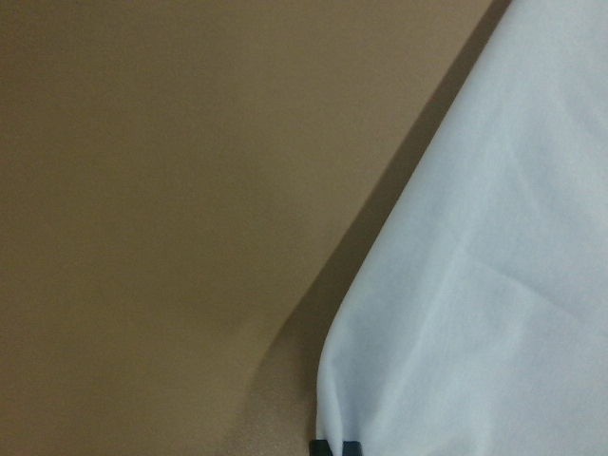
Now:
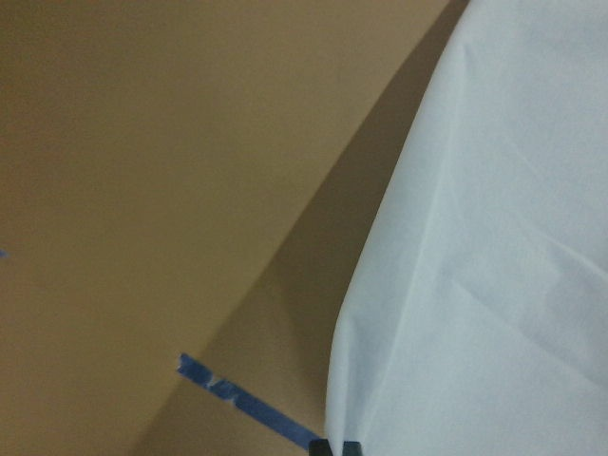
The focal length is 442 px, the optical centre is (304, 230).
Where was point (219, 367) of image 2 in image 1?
out of view
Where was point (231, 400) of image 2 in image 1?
out of view
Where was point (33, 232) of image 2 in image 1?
out of view
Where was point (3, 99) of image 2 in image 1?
out of view
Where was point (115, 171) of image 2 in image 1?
out of view
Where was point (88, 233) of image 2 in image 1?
out of view
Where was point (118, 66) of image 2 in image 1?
out of view
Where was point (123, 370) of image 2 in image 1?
out of view
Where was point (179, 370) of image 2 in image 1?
out of view
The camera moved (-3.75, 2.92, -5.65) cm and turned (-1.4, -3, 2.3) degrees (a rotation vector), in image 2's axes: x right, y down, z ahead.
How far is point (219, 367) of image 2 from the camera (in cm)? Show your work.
Match in image 1: out of view, so can't triangulate
Depth ≈ 22.7 cm
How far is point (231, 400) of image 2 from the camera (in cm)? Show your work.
Match in image 1: out of view, so can't triangulate
Depth ≈ 22.7 cm
